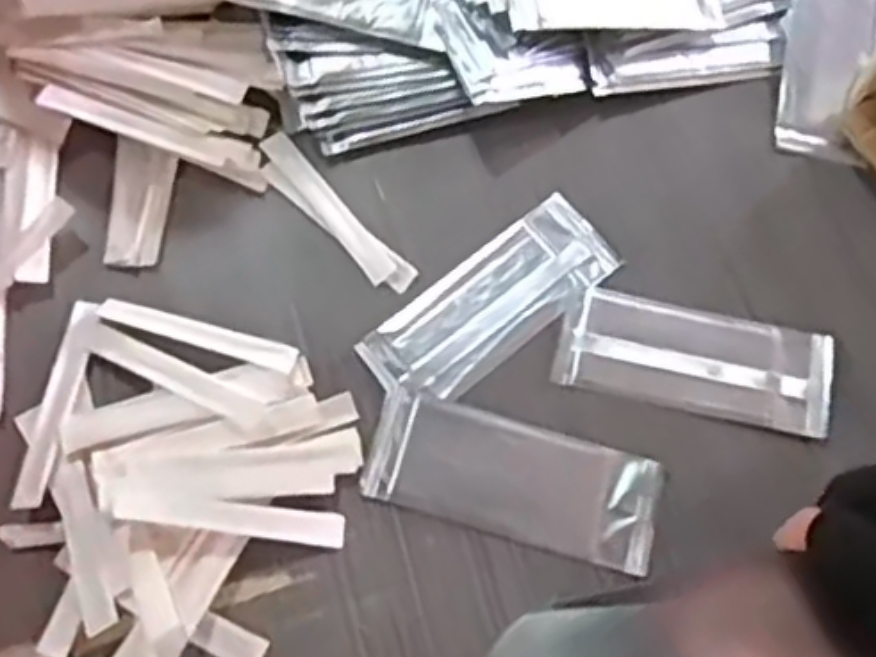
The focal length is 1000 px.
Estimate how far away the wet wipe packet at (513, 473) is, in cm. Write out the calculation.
Endpoints: (372, 440), (655, 523)
True span ≈ 12.6 cm
Span in the image = √((655 − 372)² + (523 − 440)²) = 295 px
Depth = focal length × true span ÷ span in the image = 1000 × 12.6 ÷ 295 = 42.7 cm
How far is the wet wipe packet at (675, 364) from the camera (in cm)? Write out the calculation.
Endpoints: (560, 334), (832, 389)
True span ≈ 12.7 cm
Span in the image = √((832 − 560)² + (389 − 334)²) = 278 px
Depth = focal length × true span ÷ span in the image = 1000 × 12.7 ÷ 278 = 45.7 cm
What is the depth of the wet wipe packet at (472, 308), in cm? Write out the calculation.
Endpoints: (382, 390), (593, 227)
True span ≈ 12.3 cm
Span in the image = √((593 − 382)² + (390 − 227)²) = 267 px
Depth = focal length × true span ÷ span in the image = 1000 × 12.3 ÷ 267 = 46.1 cm
